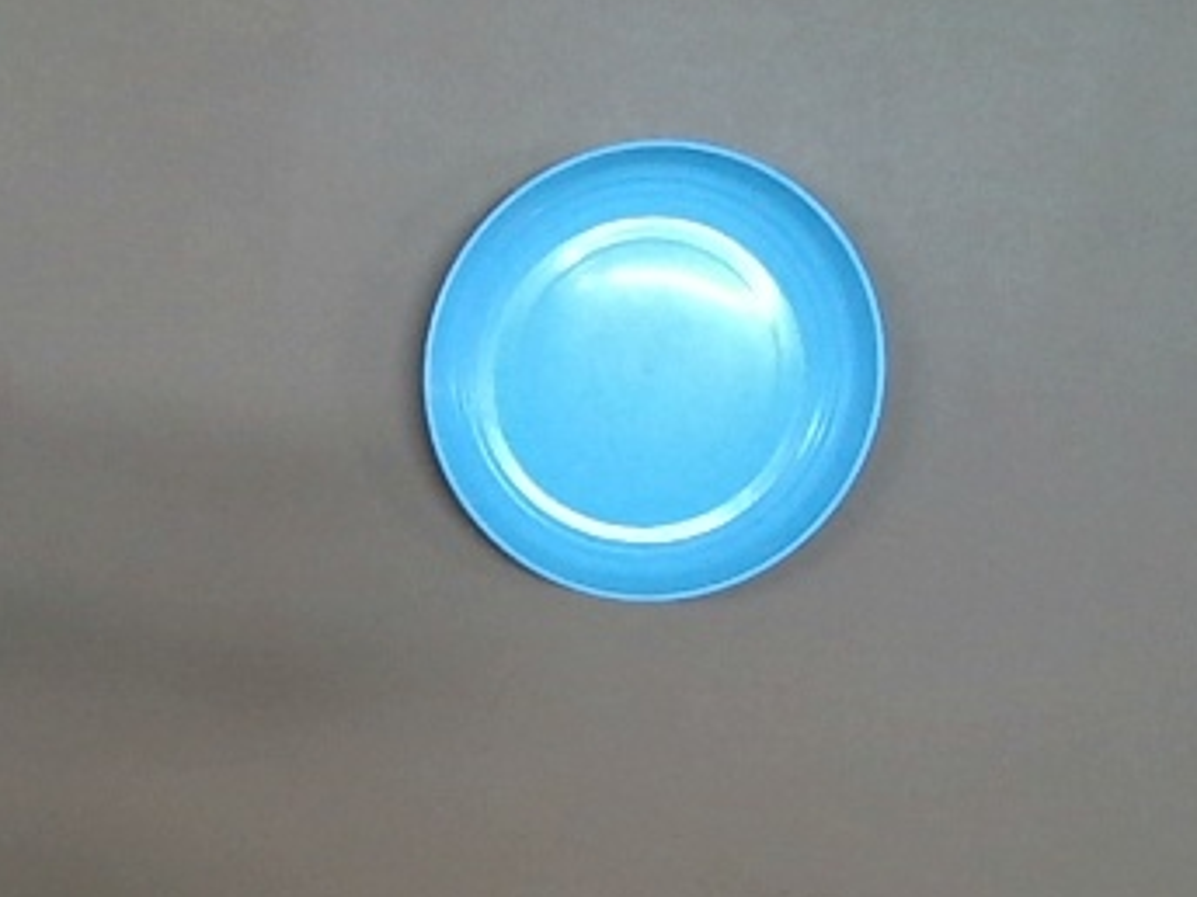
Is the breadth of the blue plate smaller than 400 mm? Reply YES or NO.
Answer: YES.
